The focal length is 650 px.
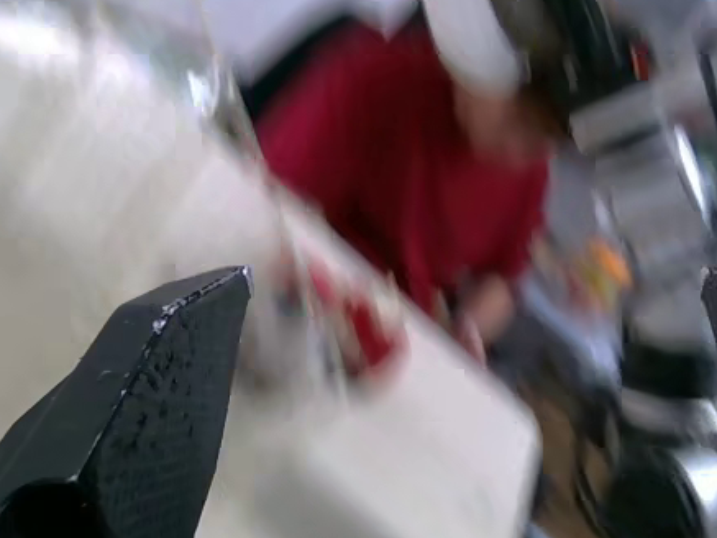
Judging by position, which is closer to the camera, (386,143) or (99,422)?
(99,422)

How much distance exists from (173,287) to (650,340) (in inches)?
13.90

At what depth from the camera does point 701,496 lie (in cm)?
35.6

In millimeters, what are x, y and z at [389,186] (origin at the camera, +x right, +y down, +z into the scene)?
(44, -114, 878)

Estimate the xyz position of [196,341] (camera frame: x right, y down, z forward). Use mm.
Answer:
(-20, 9, 83)

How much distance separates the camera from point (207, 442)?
0.088 metres

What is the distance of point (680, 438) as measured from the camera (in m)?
0.379

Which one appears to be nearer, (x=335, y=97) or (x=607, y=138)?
(x=607, y=138)

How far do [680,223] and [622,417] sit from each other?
0.150 meters

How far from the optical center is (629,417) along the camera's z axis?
402 mm

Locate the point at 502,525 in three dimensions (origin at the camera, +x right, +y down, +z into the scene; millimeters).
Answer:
(117, 208, 522)

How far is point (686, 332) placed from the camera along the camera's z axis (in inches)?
13.51

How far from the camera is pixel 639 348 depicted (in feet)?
1.283

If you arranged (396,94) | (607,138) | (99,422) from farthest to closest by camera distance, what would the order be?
(396,94)
(607,138)
(99,422)

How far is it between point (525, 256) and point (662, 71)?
0.703m

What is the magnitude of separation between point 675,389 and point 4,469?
0.396m

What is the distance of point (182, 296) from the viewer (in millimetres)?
83

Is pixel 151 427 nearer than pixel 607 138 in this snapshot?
Yes

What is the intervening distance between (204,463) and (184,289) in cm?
2.3

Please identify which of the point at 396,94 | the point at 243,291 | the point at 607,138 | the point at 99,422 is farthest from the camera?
the point at 396,94

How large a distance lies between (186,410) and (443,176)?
2.665 ft

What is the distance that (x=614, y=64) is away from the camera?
0.279 metres

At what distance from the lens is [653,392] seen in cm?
39.0
